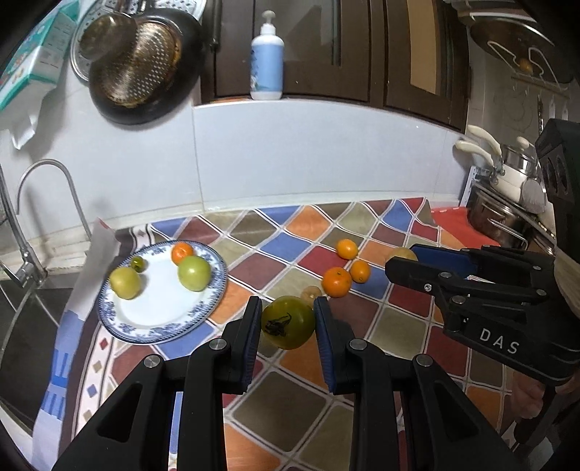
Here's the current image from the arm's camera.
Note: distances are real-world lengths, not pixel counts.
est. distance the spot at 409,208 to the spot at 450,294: 44.7 cm.
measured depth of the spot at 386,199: 47.0 cm.
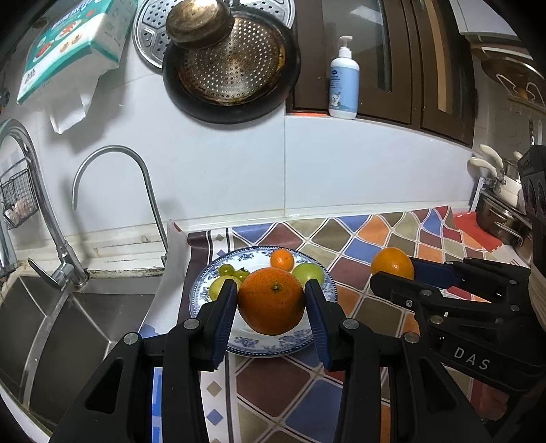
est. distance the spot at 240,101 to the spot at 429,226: 54.3 cm.
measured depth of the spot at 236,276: 31.3 cm.
